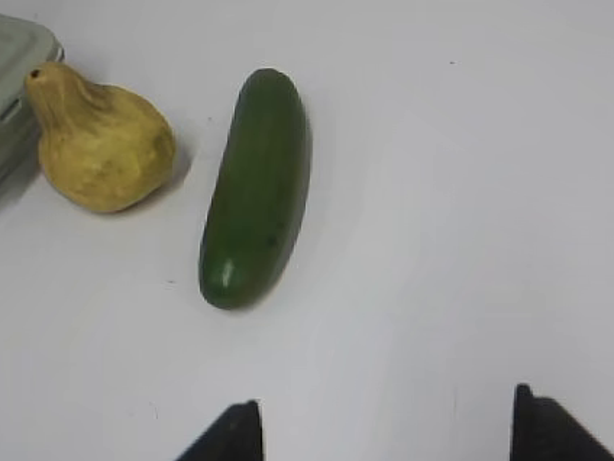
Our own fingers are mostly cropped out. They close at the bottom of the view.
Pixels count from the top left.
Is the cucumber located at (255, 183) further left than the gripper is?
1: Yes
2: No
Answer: 1
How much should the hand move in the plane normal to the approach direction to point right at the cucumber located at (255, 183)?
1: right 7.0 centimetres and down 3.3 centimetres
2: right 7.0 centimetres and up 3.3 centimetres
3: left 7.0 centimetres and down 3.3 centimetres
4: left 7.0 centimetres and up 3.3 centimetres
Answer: 3
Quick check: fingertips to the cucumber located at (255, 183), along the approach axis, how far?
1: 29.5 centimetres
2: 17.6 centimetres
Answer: 1
